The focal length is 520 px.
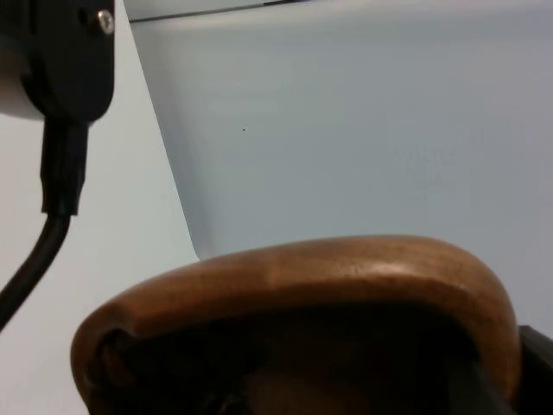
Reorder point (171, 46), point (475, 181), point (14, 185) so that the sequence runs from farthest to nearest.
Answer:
point (171, 46), point (475, 181), point (14, 185)

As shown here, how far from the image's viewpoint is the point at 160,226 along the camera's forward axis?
535mm

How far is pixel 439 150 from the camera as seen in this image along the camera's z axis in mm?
440

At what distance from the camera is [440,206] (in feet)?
1.527

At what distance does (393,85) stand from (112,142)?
0.805 feet

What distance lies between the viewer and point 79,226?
43.5 centimetres

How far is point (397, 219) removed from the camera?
0.489 m

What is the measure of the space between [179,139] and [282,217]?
135mm

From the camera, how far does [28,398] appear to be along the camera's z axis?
1.304 ft

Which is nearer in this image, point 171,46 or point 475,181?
point 475,181

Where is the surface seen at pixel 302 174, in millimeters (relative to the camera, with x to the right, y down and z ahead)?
(26, -47, 507)

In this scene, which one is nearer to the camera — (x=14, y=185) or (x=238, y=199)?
(x=14, y=185)

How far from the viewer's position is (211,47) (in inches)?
18.77

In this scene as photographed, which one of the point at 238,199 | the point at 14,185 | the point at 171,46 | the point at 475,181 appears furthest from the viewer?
the point at 238,199

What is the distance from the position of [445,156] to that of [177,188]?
29.1 cm

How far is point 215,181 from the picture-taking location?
55.9cm

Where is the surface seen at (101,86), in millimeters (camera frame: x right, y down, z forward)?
(-42, -33, 129)

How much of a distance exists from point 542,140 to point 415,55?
0.382 feet

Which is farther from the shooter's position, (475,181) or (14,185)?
(475,181)

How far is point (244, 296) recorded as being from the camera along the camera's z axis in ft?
0.367

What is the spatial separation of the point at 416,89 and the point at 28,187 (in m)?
0.306

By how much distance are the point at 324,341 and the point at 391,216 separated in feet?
1.233

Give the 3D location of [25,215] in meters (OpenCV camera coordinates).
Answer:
(-0.182, -0.005, 0.388)
